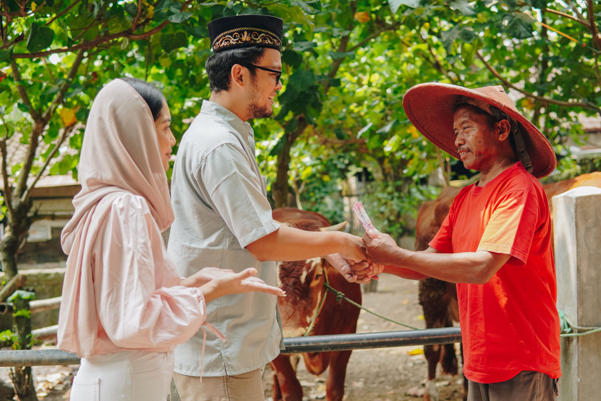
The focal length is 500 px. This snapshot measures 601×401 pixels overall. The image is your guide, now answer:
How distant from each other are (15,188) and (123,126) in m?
4.09

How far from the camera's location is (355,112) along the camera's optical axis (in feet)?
23.3

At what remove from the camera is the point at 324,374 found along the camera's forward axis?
550cm

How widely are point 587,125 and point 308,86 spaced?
1009cm

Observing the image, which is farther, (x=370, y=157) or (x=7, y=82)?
(x=370, y=157)

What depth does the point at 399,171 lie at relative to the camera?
1121cm

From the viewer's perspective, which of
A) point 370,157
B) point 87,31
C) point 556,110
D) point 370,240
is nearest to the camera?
point 370,240

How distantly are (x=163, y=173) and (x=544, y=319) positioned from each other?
4.99 ft

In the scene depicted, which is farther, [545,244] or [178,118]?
[178,118]

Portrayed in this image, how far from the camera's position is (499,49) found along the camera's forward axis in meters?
5.21

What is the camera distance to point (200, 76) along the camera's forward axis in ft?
14.0

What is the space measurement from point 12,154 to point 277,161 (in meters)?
3.75

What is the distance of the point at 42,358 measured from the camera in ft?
7.29

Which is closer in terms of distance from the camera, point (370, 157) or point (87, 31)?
point (87, 31)

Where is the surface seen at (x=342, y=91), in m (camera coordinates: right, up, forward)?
(0.50, 1.30, 5.98)

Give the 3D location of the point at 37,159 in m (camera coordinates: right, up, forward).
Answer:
(-2.82, 0.44, 5.38)

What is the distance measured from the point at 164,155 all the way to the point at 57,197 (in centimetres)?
786

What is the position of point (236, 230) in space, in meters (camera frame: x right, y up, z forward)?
(-0.21, -0.10, 1.68)

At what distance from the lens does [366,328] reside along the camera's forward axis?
7.17 metres

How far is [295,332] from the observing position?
3486 mm

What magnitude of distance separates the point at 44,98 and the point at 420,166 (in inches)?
199

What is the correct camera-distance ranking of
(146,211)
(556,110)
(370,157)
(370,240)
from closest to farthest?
(146,211)
(370,240)
(556,110)
(370,157)

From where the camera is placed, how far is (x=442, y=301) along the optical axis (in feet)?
15.7
